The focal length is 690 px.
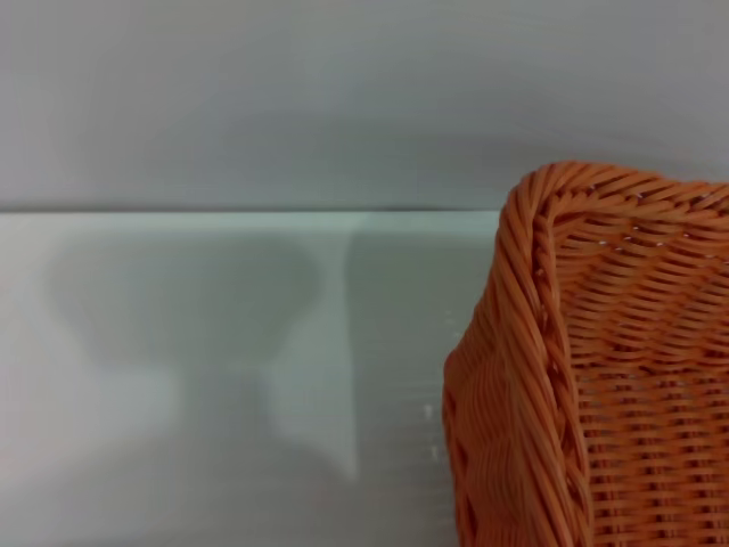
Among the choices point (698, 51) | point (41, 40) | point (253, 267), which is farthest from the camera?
point (253, 267)

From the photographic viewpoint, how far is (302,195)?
1.039 ft

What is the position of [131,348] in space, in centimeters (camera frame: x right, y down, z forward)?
(-9.2, 2.9, 28.5)

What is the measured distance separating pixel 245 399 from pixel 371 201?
111 mm

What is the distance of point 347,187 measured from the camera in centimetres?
31.5

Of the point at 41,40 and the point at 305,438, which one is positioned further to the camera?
the point at 305,438

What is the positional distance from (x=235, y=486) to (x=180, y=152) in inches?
5.18

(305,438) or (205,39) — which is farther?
(305,438)

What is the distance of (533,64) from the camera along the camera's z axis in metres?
0.251

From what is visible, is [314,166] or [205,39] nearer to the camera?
[205,39]

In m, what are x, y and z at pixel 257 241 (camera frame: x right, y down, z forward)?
(-0.045, -0.016, 0.319)

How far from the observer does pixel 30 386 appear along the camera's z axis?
27.1 cm

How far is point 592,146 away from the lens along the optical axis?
1.030 feet

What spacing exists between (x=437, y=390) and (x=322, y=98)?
0.135 metres

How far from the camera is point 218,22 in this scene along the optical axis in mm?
210

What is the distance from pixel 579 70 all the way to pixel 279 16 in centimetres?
11.5

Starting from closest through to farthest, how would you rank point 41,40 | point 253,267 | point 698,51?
point 41,40 < point 698,51 < point 253,267

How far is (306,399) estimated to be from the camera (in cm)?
29.0

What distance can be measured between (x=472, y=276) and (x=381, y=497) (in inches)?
4.58

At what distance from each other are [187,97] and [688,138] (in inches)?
8.84

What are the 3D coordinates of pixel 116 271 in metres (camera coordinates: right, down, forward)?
(-0.102, -0.002, 0.297)

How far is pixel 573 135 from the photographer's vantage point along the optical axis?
11.87 inches

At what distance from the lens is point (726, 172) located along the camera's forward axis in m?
0.362
